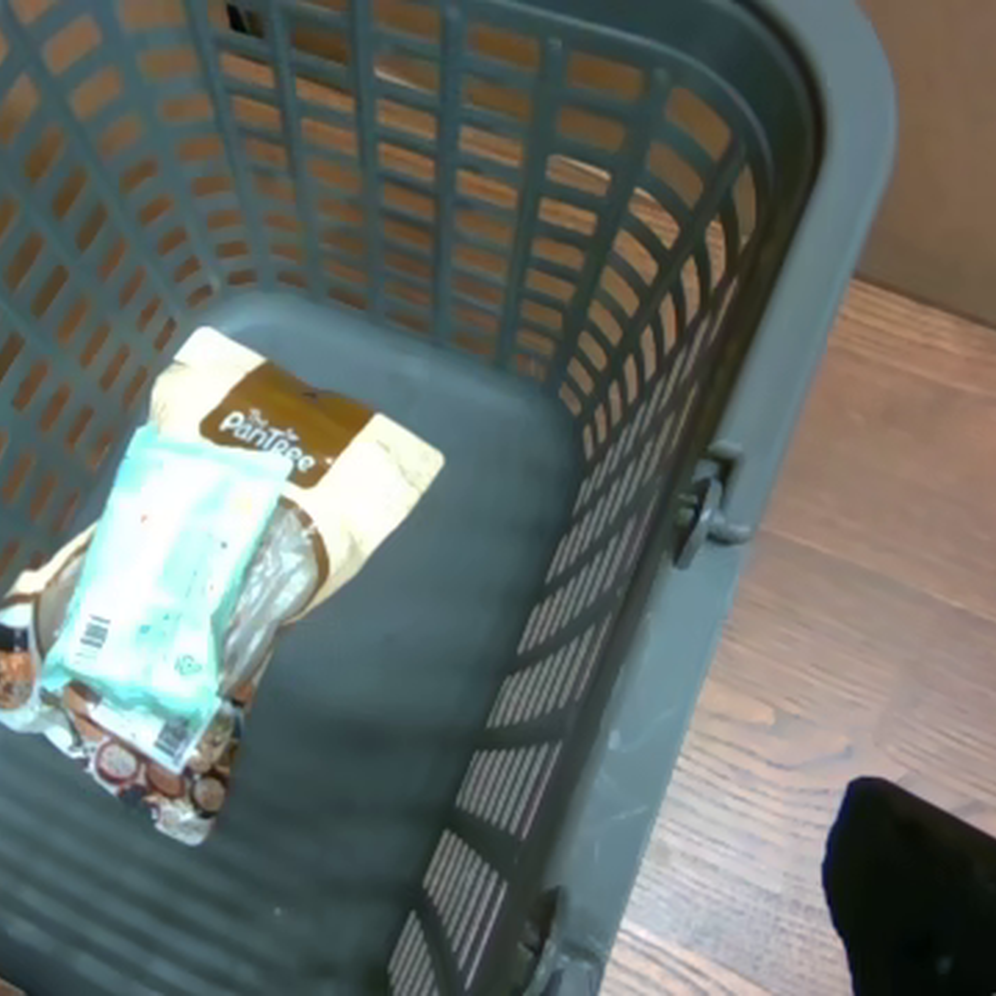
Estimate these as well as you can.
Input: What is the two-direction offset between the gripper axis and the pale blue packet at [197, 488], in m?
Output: 0.089 m left, 0.108 m down.
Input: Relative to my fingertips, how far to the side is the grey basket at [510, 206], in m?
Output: 0.049 m right.
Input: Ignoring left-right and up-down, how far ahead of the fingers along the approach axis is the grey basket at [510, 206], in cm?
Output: Approximately 30.4 cm.
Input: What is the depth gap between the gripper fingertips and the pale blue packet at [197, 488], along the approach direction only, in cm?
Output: Approximately 30.8 cm.
